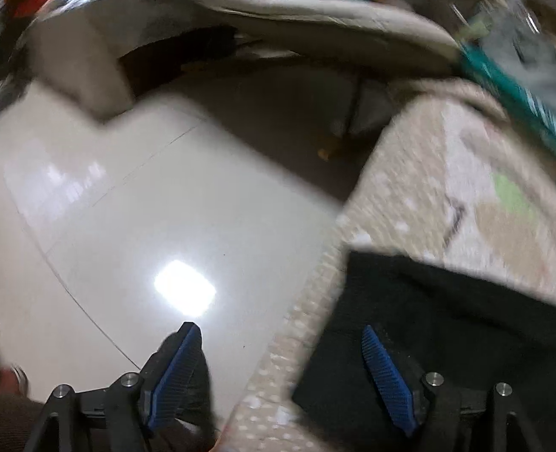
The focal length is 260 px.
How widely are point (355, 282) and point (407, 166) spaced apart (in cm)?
17.4

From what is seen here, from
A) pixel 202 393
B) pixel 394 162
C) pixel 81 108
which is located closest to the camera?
pixel 394 162

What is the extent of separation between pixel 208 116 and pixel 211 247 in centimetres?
45.9

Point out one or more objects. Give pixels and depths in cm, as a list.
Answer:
- quilted bed cover (495, 206): 20.3 cm
- black pants (453, 334): 10.5 cm
- glossy tiled floor (134, 223): 50.8 cm

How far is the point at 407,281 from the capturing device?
0.128 meters

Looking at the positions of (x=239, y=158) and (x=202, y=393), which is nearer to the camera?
(x=202, y=393)

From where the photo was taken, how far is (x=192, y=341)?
9.3cm

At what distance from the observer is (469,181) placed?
21.9 cm

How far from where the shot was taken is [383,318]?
119 mm

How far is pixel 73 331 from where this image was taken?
356mm

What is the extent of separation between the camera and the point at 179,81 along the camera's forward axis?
86.0cm

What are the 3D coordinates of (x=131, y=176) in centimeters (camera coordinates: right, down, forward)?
(-36.7, -13.2, 57.7)

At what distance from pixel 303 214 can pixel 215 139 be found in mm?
331

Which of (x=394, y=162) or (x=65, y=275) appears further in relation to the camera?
(x=65, y=275)

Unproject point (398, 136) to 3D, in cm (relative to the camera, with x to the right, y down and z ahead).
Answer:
(15.7, -12.2, 30.7)

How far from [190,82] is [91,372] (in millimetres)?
971

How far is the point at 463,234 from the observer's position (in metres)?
0.179

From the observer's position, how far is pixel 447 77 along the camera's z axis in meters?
0.378
